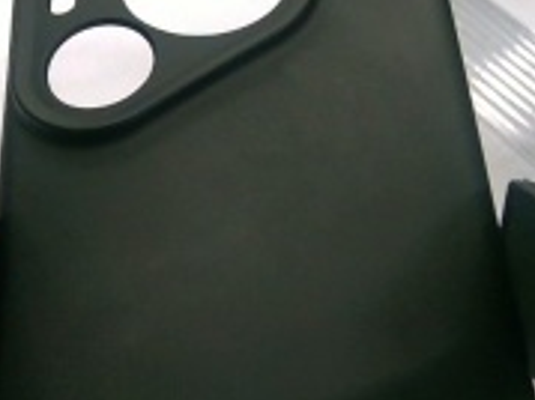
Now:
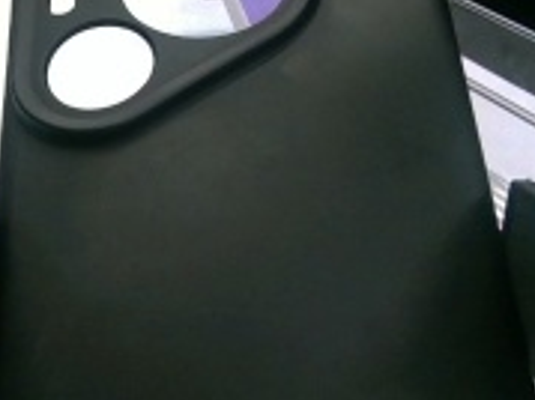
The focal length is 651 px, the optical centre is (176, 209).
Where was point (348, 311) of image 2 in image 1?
moved
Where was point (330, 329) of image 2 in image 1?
moved
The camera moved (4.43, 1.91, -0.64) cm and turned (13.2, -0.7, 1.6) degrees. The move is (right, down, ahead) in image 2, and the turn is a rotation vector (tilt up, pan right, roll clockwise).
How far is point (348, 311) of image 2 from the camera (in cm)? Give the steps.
Match in image 1: it moved, so can't triangulate
Estimated depth ≈ 7.9 cm
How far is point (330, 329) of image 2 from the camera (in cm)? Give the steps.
Match in image 1: it moved, so can't triangulate
Estimated depth ≈ 7.9 cm
